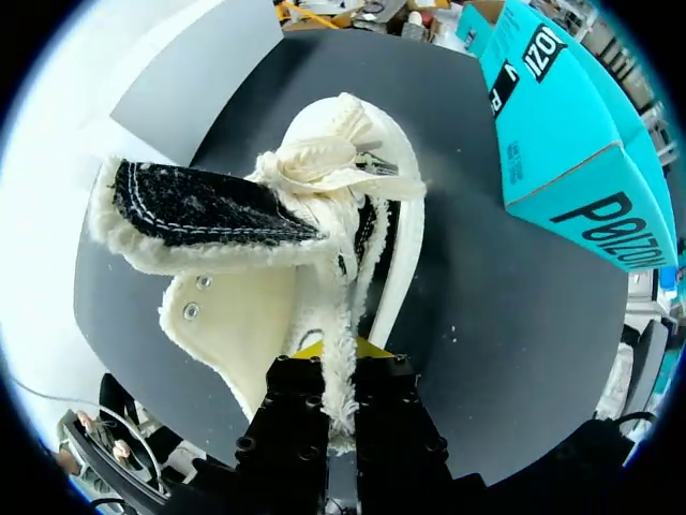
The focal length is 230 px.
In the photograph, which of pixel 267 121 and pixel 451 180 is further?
pixel 267 121

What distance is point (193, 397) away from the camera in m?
0.184

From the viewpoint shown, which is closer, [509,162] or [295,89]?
[509,162]

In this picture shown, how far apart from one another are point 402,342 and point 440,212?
0.122 metres

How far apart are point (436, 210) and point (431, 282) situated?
0.217 feet

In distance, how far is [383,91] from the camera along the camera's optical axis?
8.54 inches

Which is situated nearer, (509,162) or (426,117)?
(509,162)

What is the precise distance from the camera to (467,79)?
0.214 metres

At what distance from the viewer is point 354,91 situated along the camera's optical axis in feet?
0.719

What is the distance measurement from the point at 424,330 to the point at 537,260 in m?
0.154

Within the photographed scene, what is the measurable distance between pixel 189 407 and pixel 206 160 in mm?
306

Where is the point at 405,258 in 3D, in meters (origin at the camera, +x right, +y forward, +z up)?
(0.041, 0.148, -0.002)

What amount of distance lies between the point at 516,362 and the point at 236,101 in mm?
467

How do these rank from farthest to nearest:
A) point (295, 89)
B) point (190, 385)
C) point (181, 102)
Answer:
point (295, 89) → point (190, 385) → point (181, 102)

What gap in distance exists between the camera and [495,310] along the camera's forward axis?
18.0 centimetres

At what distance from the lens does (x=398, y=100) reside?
0.702 ft

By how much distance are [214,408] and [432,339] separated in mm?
245

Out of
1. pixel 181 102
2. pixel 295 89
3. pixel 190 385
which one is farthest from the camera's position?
pixel 295 89

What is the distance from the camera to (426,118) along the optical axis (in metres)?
0.208

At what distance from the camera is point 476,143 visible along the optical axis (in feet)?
0.660

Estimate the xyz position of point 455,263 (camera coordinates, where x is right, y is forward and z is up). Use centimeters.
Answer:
(10.1, 18.9, -0.8)

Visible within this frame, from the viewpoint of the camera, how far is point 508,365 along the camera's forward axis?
0.560 feet

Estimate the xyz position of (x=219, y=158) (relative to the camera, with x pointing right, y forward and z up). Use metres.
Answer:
(-0.146, 0.220, 0.113)
